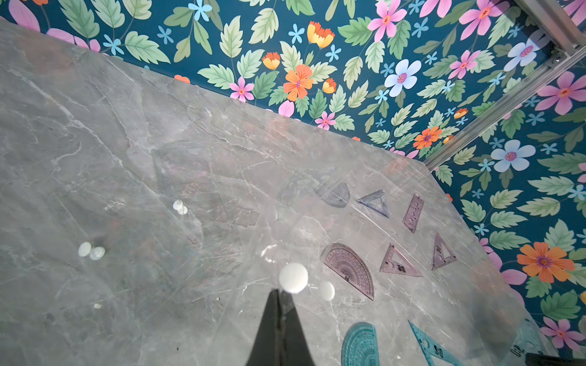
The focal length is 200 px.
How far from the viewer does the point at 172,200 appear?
27.4 centimetres

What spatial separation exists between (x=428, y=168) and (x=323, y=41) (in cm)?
60.7

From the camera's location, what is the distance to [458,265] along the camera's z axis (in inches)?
18.11

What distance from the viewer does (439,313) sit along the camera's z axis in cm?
35.3

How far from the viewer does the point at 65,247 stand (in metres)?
0.201

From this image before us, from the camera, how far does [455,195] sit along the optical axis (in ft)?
2.283

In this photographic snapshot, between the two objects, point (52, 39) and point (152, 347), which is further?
point (52, 39)

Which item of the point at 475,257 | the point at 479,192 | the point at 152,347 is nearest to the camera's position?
the point at 152,347

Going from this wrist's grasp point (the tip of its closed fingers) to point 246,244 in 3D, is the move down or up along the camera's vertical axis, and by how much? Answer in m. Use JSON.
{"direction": "down", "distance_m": 0.027}

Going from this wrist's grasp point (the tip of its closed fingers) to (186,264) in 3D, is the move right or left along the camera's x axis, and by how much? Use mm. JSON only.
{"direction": "left", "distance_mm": 112}

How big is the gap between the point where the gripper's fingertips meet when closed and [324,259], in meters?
0.242

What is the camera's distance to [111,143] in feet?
0.933

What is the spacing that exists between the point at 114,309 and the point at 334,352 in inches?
9.50

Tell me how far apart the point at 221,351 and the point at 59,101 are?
37.9 cm

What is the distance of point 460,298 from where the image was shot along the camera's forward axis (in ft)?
1.308

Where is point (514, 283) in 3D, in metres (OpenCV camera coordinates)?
(0.620, 0.249, 0.546)

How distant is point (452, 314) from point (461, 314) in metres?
0.025

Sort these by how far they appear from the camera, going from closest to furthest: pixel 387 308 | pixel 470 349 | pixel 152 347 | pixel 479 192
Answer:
pixel 152 347, pixel 387 308, pixel 470 349, pixel 479 192

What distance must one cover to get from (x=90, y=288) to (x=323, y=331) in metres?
0.253

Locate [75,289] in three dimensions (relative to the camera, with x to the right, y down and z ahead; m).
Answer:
(-0.190, 0.091, 0.187)

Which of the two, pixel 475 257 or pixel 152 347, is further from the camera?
pixel 475 257

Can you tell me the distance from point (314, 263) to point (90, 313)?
25.3cm

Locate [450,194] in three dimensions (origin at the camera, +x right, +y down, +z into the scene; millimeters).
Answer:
(581, 35, 710)

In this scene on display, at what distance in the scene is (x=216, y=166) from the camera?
338 mm

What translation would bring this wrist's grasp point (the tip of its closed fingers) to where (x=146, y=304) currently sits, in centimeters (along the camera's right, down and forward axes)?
(-13.5, 6.1, 10.6)

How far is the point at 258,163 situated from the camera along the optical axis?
15.07 inches
